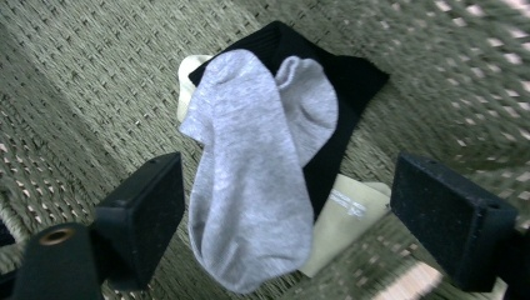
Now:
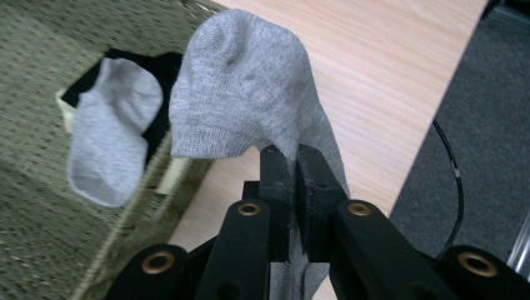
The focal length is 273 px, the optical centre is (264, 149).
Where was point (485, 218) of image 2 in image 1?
out of view
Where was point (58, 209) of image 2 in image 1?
hidden
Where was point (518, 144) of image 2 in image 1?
out of view
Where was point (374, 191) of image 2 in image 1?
out of view
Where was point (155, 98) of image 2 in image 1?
[326, 128]
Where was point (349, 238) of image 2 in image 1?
on the gripper
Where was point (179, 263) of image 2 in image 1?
on the gripper
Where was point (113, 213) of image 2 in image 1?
hidden
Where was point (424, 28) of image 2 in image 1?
out of view
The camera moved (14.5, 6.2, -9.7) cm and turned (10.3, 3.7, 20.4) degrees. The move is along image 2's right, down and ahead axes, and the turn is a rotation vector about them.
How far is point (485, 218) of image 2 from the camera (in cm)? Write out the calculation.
Match in image 1: out of view, so can't triangulate
Estimated depth ≈ 87.8 cm
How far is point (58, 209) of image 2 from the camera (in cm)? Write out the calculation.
Match in image 1: hidden, so can't triangulate
Estimated depth ≈ 29.9 cm
